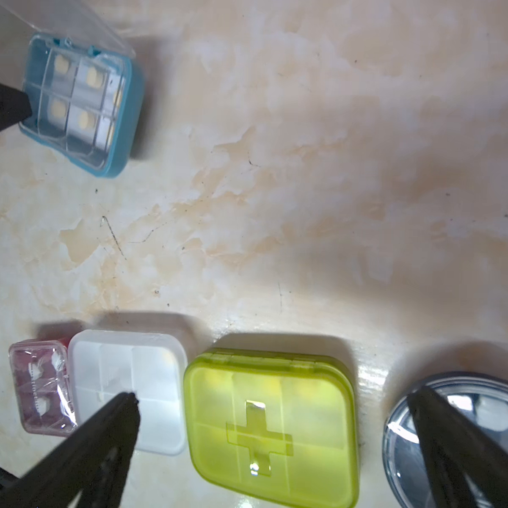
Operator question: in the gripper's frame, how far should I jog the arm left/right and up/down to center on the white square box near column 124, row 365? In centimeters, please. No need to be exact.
left by 10 / down by 6
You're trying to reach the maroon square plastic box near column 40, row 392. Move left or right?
left
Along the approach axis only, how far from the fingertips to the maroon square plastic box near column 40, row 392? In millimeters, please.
88
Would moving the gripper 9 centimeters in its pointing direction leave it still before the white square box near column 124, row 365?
No.
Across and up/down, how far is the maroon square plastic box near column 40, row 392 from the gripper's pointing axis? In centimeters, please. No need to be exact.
left by 19 / down by 11
